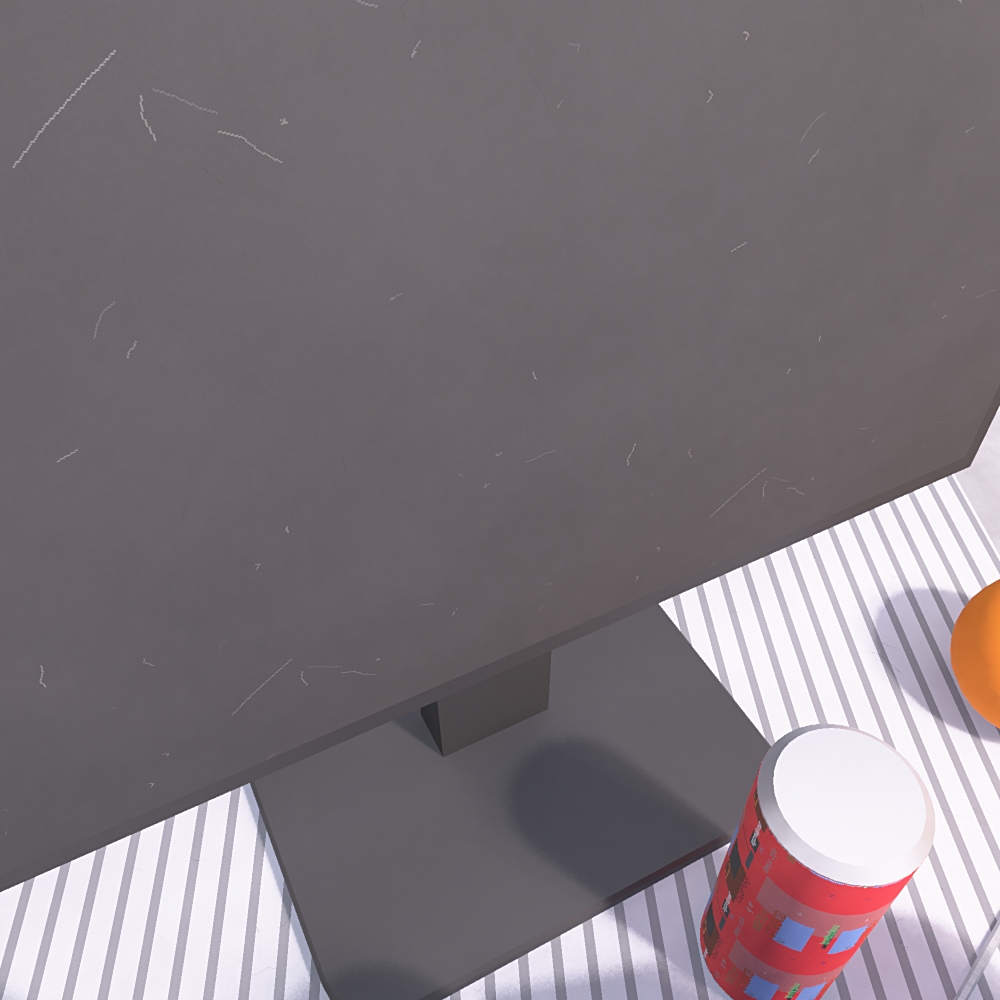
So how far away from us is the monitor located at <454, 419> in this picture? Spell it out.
Twenty-eight centimetres.
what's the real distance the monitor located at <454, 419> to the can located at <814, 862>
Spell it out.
Seventeen centimetres.
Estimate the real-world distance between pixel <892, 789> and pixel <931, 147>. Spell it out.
Twenty centimetres.
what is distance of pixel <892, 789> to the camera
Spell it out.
Twenty-nine centimetres.
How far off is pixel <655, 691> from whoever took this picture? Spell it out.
Forty-six centimetres.
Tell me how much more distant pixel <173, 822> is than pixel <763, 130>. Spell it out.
Sixteen centimetres.
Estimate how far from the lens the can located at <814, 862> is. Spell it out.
Twenty-eight centimetres.
